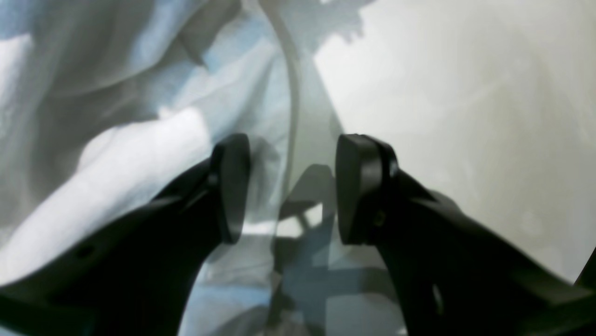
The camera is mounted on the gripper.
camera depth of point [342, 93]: 122 millimetres
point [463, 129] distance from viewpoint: 135 millimetres
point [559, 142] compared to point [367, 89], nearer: point [367, 89]
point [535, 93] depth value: 148 millimetres
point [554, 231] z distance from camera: 139 millimetres
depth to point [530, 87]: 148 millimetres
